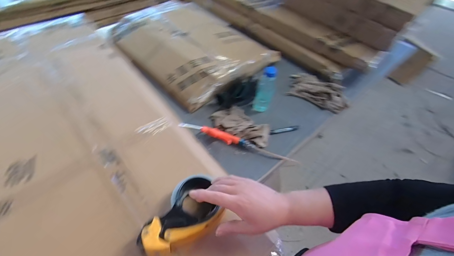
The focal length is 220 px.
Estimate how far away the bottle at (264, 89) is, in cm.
89.4
